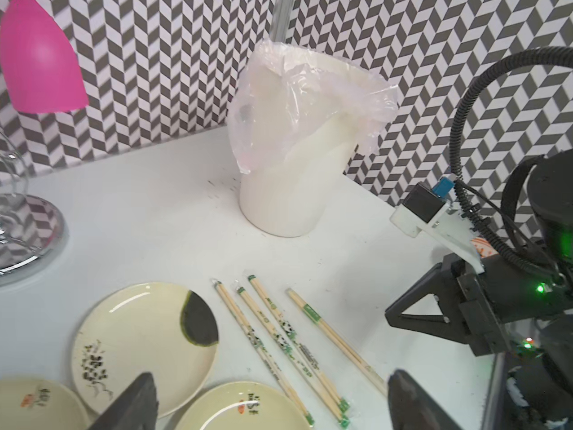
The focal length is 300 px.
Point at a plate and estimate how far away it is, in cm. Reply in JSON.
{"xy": [149, 328], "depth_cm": 36.2}
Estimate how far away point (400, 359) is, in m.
0.406
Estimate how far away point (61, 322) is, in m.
0.349
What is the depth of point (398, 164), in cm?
69.4
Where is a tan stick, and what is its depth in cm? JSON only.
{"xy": [305, 351], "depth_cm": 38.2}
